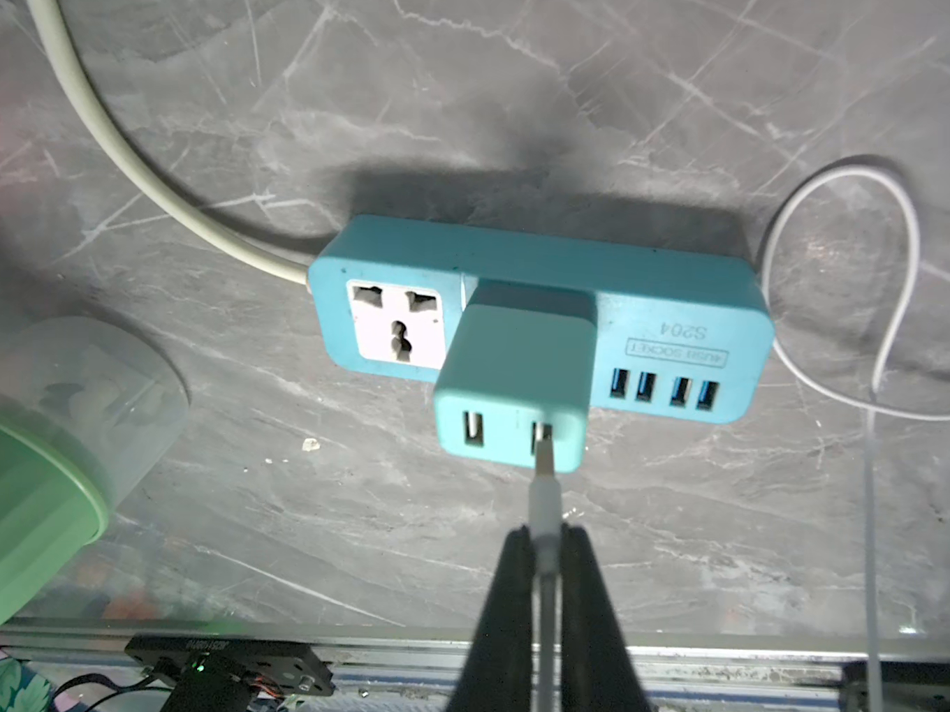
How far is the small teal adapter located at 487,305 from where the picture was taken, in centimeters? About 14.3 cm from the camera.
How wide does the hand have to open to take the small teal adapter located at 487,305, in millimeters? Something like 77 mm.
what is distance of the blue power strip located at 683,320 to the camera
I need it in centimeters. Close to 15.1 cm.
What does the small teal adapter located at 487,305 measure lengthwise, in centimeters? Roughly 15.7 cm.
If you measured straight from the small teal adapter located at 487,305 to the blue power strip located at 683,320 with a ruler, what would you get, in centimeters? I get 6.2 cm.
